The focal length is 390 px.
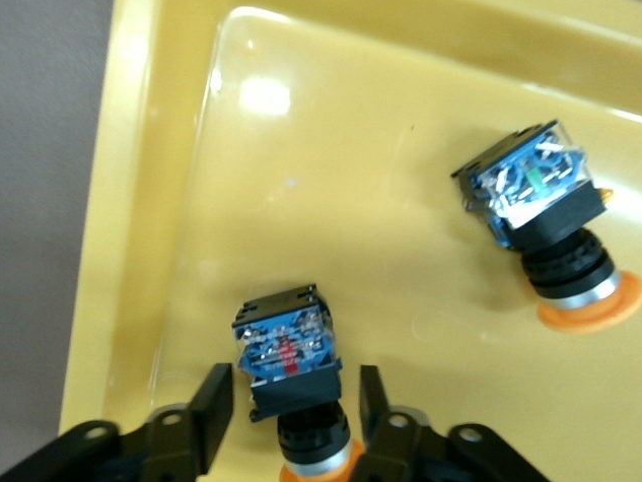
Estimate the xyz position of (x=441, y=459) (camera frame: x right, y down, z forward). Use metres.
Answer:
(0.033, 0.059, 0.104)

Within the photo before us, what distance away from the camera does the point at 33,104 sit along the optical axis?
0.151 meters

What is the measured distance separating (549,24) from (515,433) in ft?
0.581

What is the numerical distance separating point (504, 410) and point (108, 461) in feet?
0.551

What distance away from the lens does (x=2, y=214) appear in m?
0.157

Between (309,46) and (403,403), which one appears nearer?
(309,46)

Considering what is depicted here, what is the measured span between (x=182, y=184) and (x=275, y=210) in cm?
3.8

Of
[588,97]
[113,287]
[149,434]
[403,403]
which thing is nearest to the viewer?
[149,434]

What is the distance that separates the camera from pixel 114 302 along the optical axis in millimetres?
139

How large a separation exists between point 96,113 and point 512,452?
180 mm

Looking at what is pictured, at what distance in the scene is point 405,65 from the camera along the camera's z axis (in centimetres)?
15.4

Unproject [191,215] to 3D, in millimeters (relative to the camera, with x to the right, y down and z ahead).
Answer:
(-53, -10, 161)

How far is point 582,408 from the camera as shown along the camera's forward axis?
188 mm

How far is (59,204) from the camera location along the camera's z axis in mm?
158

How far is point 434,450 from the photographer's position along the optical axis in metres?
0.108

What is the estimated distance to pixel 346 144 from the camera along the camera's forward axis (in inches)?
6.25

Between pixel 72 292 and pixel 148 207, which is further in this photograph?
pixel 72 292

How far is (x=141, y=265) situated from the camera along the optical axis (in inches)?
5.75

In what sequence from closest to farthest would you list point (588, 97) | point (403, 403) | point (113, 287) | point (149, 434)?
point (149, 434) < point (113, 287) < point (588, 97) < point (403, 403)

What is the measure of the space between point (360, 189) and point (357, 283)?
41mm

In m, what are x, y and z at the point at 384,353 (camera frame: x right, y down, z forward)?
(0.029, 0.051, 0.177)

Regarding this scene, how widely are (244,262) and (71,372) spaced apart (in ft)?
0.241

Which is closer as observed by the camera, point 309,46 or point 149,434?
point 149,434
